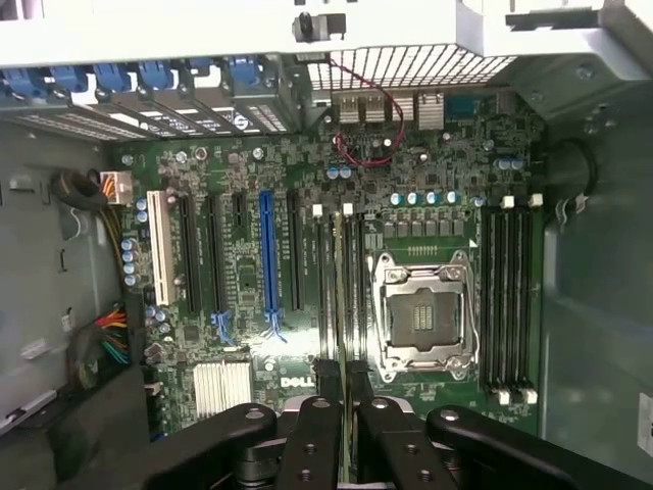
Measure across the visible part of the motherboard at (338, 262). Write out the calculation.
True size: about 31.9 cm
Endpoints: (126, 262), (541, 262)
Size in the image = 541 - 126 = 415 px
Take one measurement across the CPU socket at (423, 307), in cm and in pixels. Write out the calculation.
True size: about 8.4 cm
Endpoints: (420, 264), (428, 370)
Size in the image = sqrt((428 - 420)^2 + (370 - 264)^2) = 106 px
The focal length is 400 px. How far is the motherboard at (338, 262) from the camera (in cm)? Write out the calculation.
Depth = focal length * true size / size in the image = 400 * 31.9 / 415 = 30.7 cm
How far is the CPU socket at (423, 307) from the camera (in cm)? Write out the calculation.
Depth = focal length * true size / size in the image = 400 * 8.4 / 106 = 31.7 cm
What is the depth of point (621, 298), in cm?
22.3
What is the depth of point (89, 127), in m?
0.246
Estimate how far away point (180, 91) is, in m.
0.193
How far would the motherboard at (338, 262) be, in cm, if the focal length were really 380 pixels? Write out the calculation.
Depth = focal length * true size / size in the image = 380 * 31.9 / 415 = 29.2 cm
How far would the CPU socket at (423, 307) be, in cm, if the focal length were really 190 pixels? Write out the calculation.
Depth = focal length * true size / size in the image = 190 * 8.4 / 106 = 15.1 cm
